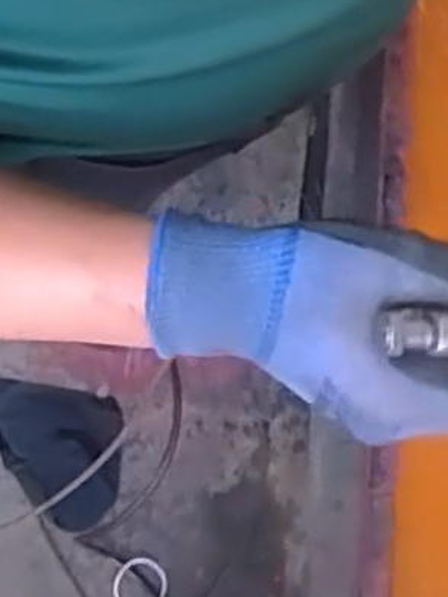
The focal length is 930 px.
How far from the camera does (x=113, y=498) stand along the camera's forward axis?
4.993 feet

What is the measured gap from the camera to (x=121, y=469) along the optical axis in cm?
151.7

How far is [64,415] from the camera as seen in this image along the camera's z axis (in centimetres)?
150.0

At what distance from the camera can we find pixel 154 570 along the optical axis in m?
1.508

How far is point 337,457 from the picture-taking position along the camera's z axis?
1.268m

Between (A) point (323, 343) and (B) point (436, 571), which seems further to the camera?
(B) point (436, 571)

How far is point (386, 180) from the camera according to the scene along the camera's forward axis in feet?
3.492

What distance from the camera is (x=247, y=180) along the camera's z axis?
1.498m

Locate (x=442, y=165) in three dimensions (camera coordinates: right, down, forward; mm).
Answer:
(273, -170, 1197)

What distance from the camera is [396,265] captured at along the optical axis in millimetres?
362

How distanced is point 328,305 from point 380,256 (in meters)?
0.028

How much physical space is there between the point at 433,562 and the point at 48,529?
62.0 cm

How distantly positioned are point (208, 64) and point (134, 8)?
48 millimetres

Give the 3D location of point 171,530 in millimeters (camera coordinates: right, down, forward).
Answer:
(-87, 365, 1526)

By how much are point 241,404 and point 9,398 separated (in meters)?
0.367

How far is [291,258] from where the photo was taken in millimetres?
383

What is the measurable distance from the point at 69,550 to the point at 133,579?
4.32 inches

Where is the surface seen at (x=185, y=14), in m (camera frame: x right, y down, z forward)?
(-0.015, -0.115, 0.367)

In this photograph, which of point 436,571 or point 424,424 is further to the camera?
point 436,571

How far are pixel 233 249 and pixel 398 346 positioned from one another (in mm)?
83
